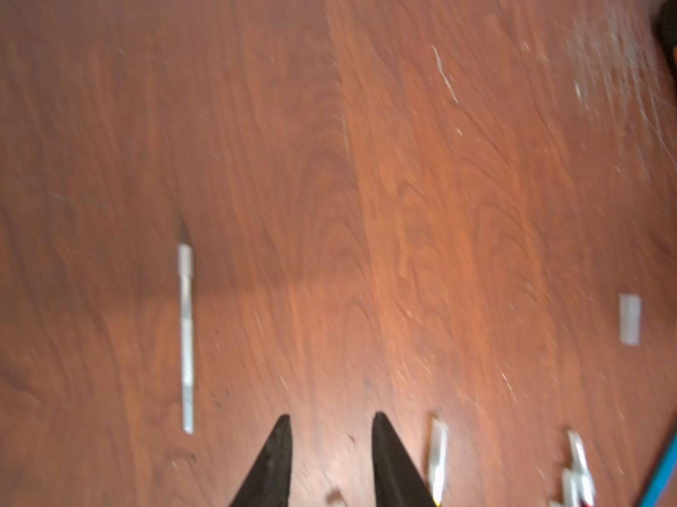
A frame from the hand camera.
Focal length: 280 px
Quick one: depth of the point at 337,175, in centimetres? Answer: Roughly 23.5 centimetres from the viewpoint.
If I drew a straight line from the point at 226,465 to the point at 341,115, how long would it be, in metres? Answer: About 0.262 metres.
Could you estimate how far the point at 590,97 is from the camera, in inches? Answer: 11.5 inches.
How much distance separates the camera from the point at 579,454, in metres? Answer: The camera is 0.235 metres from the point at 579,454.
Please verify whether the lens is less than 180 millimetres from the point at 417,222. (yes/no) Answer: No
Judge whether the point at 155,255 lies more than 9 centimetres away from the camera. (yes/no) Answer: Yes
